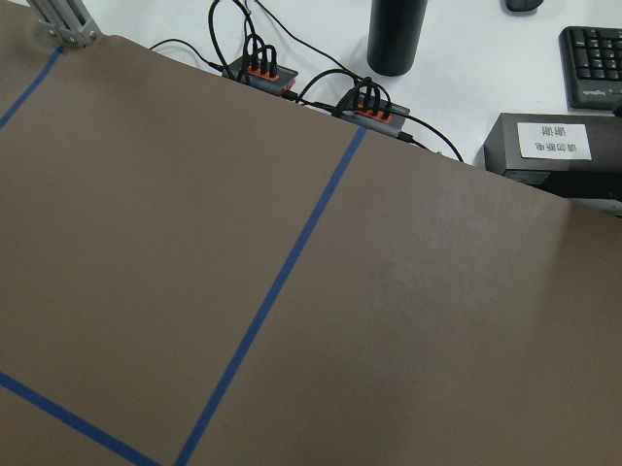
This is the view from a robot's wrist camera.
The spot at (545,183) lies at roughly 543 millimeters from the camera.
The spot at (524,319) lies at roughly 420 millimeters from the camera.
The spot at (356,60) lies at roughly 676 millimeters from the camera.
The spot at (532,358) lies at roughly 407 millimeters from the camera.
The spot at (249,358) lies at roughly 420 millimeters from the camera.
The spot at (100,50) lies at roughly 568 millimeters from the camera.
